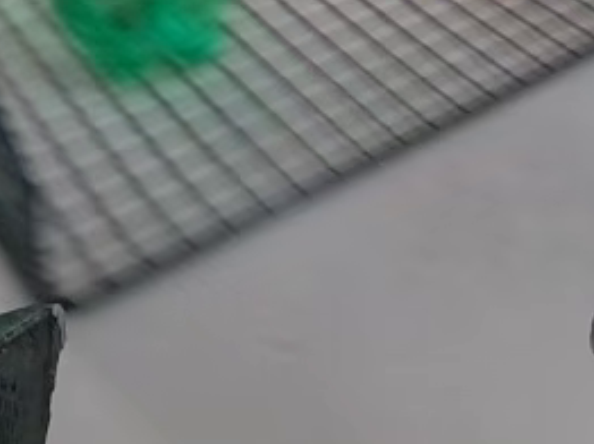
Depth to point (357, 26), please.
0.326 m.
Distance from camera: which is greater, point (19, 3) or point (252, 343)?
Point (19, 3).
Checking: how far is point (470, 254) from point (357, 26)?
0.111 m.
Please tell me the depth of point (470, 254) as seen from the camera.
0.254 m.
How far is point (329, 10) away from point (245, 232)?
0.112 m.
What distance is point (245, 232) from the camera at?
0.259 m.
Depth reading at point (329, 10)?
0.332 m.
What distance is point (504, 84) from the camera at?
0.303 m.
